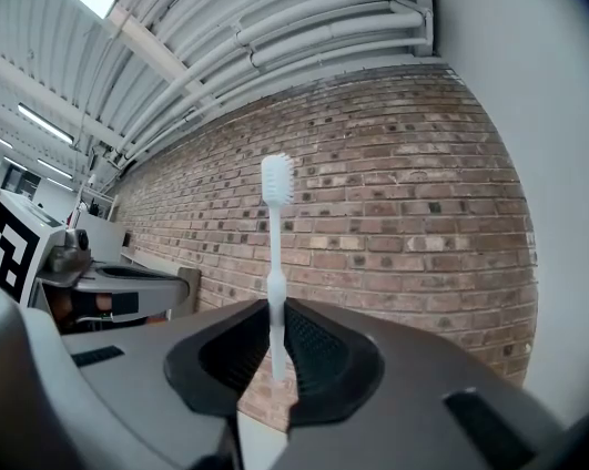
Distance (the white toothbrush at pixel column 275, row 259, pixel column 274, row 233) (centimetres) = 1.8
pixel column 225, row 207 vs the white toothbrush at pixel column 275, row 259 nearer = white toothbrush at pixel column 275, row 259
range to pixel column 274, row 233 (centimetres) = 11.4
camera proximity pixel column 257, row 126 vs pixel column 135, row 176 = pixel column 257, row 126
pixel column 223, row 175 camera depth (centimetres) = 86.8
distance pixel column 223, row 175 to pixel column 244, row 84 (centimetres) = 66.4
